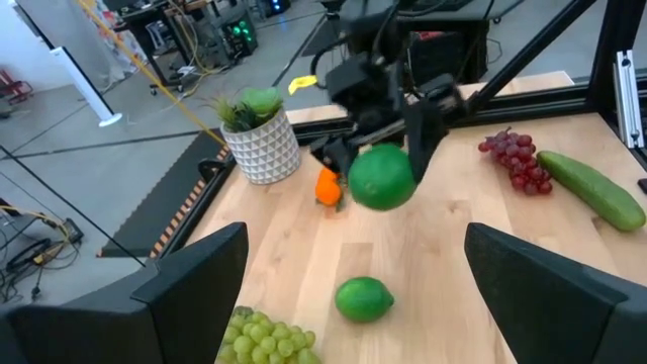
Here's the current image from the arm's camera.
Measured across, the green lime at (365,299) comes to 0.060m.
